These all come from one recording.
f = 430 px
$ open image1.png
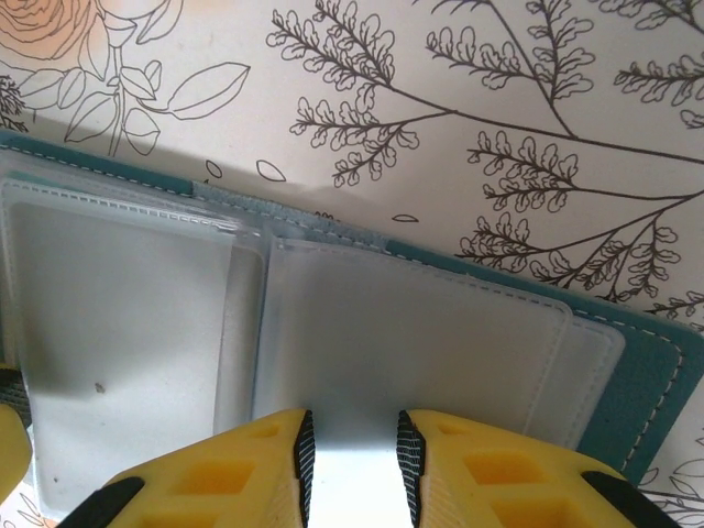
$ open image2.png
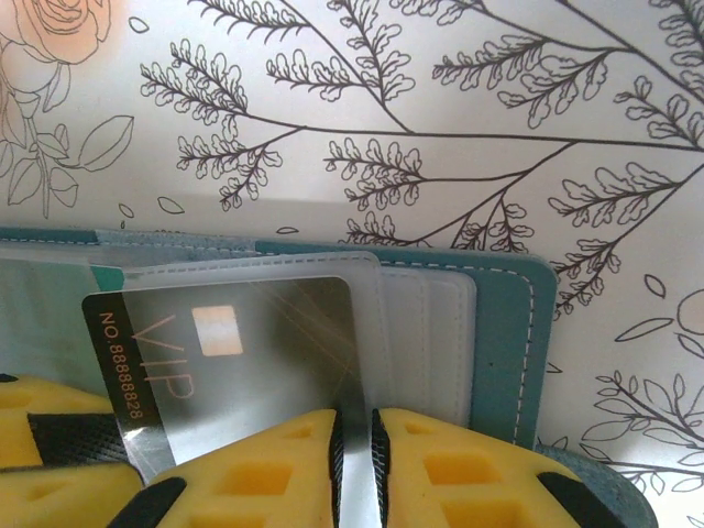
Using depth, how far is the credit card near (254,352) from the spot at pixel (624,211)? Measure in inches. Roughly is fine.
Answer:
3 inches.
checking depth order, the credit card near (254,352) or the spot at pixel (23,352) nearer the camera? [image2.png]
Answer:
The credit card near (254,352).
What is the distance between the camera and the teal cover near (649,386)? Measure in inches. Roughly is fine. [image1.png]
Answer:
3 inches.
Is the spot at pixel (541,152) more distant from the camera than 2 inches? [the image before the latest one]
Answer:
Yes.
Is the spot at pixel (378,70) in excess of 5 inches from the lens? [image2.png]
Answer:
No.
